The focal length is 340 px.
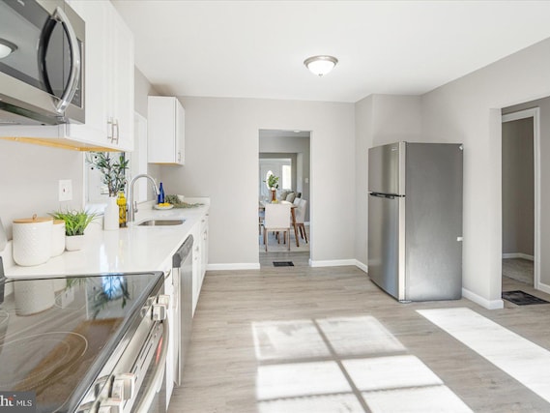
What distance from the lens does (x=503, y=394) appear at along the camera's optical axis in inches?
77.2

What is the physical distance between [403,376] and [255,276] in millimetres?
2555

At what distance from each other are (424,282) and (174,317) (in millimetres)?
2724

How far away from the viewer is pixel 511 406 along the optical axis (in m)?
1.85

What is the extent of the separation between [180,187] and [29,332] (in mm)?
3905

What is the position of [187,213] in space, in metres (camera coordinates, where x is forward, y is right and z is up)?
(3.45, -0.88, -0.07)

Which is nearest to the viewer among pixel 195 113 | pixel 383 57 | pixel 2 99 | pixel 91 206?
pixel 2 99

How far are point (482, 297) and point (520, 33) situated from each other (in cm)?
239

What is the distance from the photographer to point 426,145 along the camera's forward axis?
3.47 meters

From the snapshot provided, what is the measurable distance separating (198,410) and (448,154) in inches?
127

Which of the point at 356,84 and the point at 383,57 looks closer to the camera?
the point at 383,57

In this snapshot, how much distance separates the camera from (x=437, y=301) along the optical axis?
11.7ft

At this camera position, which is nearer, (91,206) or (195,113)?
(91,206)

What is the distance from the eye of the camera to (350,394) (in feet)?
6.51

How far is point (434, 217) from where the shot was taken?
3.54m

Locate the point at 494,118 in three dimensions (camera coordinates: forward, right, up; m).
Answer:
(3.31, 2.13, 0.85)

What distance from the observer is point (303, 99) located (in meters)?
4.73

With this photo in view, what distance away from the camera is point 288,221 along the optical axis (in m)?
6.10

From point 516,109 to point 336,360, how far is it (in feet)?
12.9

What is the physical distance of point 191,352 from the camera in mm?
2449

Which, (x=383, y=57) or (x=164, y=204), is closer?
(x=383, y=57)

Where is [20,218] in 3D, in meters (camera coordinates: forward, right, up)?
(1.53, -1.13, -0.05)

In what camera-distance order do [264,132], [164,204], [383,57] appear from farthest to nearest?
[264,132] → [164,204] → [383,57]
